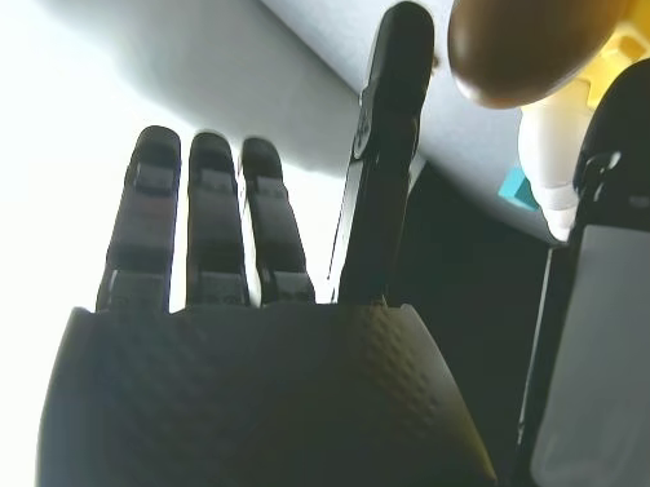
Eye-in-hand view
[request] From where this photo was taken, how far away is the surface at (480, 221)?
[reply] around 71.2 cm
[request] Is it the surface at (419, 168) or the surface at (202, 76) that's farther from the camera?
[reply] the surface at (419, 168)
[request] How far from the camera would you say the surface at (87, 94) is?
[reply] around 29.8 cm
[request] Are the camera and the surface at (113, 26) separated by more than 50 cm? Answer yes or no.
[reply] no
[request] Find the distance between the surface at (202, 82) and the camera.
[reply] around 34.0 cm
